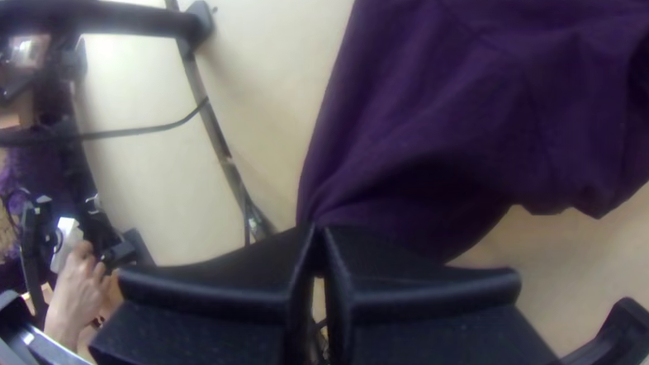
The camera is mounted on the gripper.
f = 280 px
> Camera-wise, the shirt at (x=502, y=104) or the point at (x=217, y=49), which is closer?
shirt at (x=502, y=104)
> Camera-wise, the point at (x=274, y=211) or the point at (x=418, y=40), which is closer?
point at (x=418, y=40)
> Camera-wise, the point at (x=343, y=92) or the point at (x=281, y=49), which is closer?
point at (x=343, y=92)
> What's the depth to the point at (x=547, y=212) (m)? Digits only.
0.163
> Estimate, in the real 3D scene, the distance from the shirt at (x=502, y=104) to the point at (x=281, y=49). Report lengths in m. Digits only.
0.171
